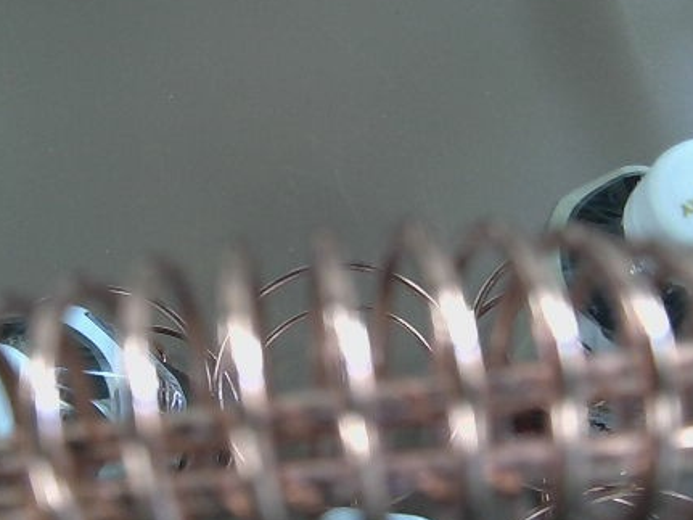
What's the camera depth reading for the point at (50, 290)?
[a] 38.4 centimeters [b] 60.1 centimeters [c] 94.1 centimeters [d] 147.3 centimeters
a
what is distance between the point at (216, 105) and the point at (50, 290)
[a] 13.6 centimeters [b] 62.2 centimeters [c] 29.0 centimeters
a
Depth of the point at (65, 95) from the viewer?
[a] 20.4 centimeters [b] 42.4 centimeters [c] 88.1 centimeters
b
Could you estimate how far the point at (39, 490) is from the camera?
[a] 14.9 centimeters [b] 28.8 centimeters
a
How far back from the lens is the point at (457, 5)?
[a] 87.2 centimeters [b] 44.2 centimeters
b
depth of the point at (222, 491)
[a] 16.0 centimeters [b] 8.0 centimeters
a
